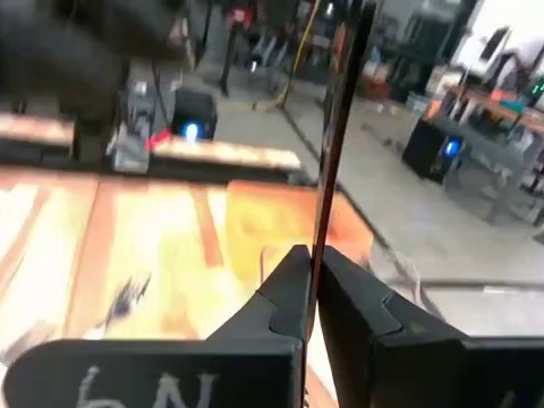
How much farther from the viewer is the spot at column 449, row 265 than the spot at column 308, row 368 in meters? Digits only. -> 1.82
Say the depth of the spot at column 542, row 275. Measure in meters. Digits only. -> 2.36
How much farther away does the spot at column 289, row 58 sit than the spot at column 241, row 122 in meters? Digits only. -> 1.08
